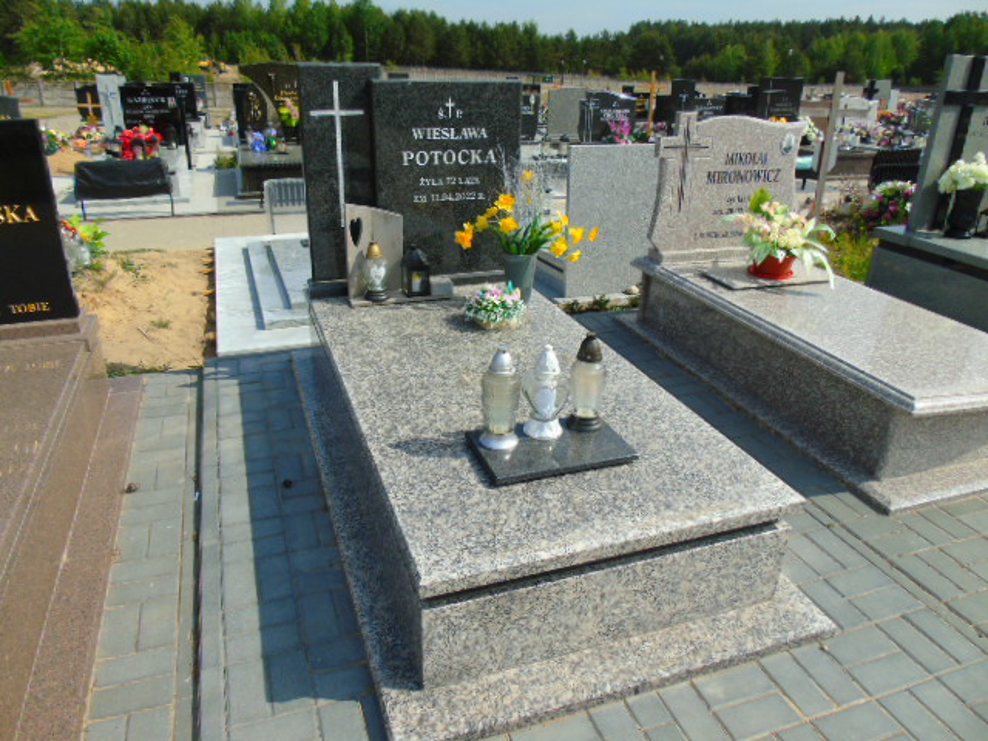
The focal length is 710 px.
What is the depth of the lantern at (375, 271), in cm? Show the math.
Edge pixels: (375, 241), (375, 302)
True size ≈ 27.7 cm
Apparent size = 302 − 241 = 61 px
Depth = focal length × true size ÷ apparent size = 710 × 27.7 ÷ 61 = 322.4 cm
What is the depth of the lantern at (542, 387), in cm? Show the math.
Edge pixels: (545, 344), (544, 441)
True size ≈ 28.7 cm
Apparent size = √((545 − 544)² + (441 − 344)²) = 97 px
Depth = focal length × true size ÷ apparent size = 710 × 28.7 ÷ 97 = 210.1 cm
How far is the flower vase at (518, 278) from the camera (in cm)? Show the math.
Edge pixels: (526, 254), (526, 303)
True size ≈ 22.4 cm
Apparent size = 303 − 254 = 49 px
Depth = focal length × true size ÷ apparent size = 710 × 22.4 ÷ 49 = 324.6 cm
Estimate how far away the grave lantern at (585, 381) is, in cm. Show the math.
Edge pixels: (590, 332), (585, 431)
True size ≈ 30.0 cm
Apparent size = √((590 − 585)² + (431 − 332)²) = 99 px
Depth = focal length × true size ÷ apparent size = 710 × 30.0 ÷ 99 = 215.2 cm
